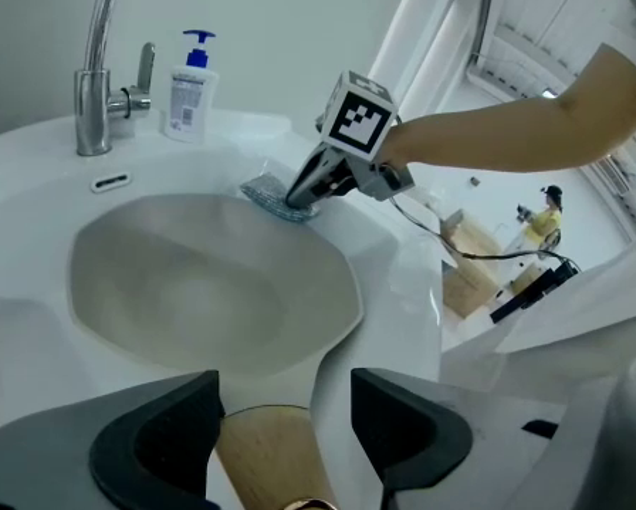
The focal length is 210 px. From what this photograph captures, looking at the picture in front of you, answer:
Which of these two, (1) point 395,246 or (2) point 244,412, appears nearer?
(2) point 244,412

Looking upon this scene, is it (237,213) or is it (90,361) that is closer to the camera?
(90,361)

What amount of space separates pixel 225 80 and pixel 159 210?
428 mm

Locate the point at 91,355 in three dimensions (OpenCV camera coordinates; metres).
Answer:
(-0.132, 0.060, 0.077)

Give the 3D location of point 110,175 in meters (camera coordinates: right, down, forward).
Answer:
(-0.248, -0.104, 0.182)

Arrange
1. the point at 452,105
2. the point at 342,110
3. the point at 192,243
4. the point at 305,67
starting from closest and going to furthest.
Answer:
the point at 342,110, the point at 192,243, the point at 305,67, the point at 452,105

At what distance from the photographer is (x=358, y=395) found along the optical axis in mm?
77

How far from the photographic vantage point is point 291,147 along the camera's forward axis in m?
0.509

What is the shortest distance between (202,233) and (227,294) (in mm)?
119

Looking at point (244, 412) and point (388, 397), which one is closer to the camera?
point (388, 397)

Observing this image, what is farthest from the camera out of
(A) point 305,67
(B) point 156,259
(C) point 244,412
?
(A) point 305,67

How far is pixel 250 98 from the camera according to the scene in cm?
53.8

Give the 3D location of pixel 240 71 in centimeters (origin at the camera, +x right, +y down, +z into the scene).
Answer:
(-18.6, -49.8, 45.6)

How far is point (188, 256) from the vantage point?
0.944ft

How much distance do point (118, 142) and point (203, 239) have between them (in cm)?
20.2

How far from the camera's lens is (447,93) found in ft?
7.807

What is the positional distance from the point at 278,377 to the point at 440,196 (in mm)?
3965

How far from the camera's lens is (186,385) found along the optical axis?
6.0 centimetres

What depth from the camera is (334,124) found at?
208 millimetres

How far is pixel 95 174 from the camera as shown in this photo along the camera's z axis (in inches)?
6.50

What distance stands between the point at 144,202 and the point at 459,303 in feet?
7.411

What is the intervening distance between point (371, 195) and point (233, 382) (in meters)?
0.289

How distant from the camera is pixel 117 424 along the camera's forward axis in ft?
0.097
